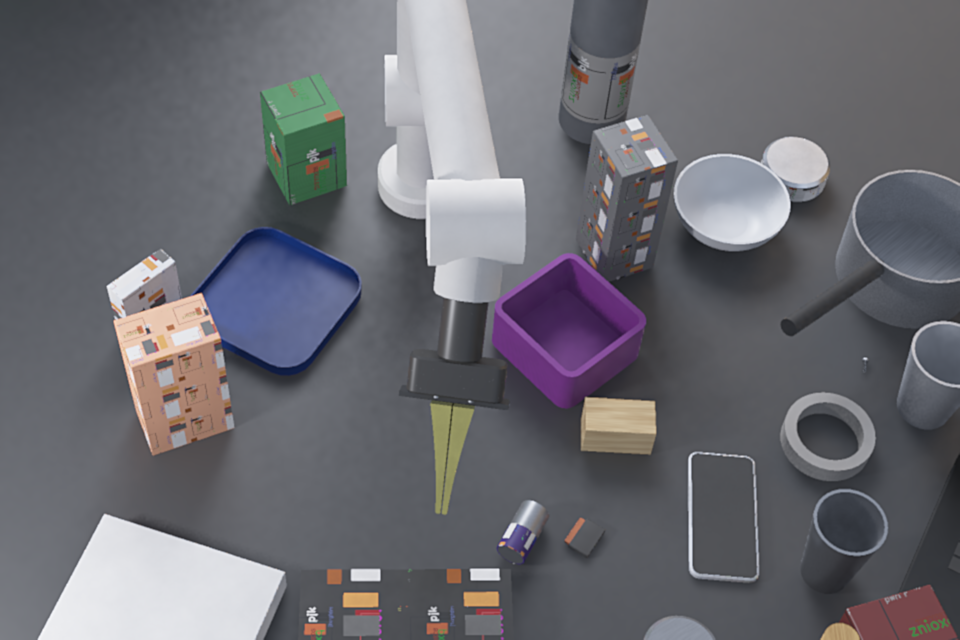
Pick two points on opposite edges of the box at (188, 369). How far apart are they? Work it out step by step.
True size ≈ 9.7 cm
Edges: (131, 388), (223, 359)
Size in the image = sqrt((223 - 131)^2 + (388 - 359)^2) = 96 px
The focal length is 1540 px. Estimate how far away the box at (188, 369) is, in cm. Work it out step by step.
Distance from the camera = focal length * true size / size in the image = 1540 * 9.7 / 96 = 155.6 cm
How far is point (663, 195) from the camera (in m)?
1.75
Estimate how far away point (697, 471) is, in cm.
170.1
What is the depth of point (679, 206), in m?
1.90
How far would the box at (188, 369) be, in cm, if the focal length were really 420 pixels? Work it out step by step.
Distance from the camera = focal length * true size / size in the image = 420 * 9.7 / 96 = 42.4 cm
